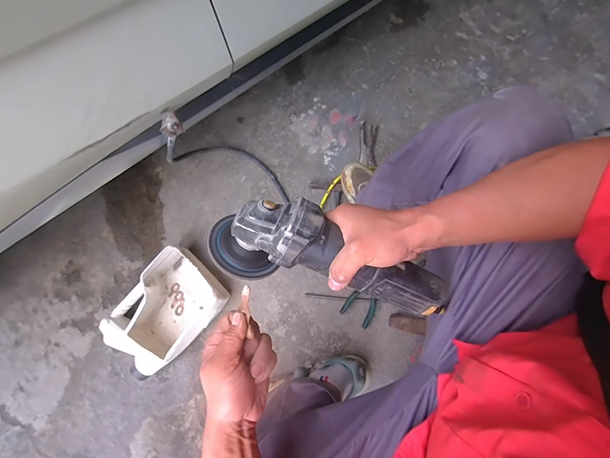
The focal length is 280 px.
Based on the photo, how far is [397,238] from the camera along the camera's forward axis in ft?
0.911

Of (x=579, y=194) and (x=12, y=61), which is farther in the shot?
(x=12, y=61)

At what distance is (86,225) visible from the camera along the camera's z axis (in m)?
0.813

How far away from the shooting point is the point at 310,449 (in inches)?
14.19

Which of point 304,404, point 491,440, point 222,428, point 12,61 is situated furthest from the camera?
point 12,61

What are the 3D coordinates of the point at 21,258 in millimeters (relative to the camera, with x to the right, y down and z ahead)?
(-797, 82, 788)

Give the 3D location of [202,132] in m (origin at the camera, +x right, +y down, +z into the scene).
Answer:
(-0.311, -0.290, 0.846)

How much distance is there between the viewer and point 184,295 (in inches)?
30.32

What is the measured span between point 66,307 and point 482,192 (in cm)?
99.0

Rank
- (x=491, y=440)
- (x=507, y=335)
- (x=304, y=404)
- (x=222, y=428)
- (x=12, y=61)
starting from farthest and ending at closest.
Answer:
(x=12, y=61)
(x=304, y=404)
(x=507, y=335)
(x=222, y=428)
(x=491, y=440)

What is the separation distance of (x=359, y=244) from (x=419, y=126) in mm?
738

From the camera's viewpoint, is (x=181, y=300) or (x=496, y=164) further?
(x=181, y=300)

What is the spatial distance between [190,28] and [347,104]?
54.0 centimetres

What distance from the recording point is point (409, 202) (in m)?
0.508

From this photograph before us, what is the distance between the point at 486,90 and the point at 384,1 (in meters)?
0.427

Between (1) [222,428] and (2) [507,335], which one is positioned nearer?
(1) [222,428]

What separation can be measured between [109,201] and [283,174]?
52.9 centimetres

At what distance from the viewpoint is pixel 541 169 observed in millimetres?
263

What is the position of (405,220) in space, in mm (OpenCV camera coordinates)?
(103, -8, 286)

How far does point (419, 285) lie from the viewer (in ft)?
1.039

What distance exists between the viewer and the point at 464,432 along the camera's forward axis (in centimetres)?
25.4

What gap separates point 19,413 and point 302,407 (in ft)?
2.404

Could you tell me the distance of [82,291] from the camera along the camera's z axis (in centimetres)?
77.4
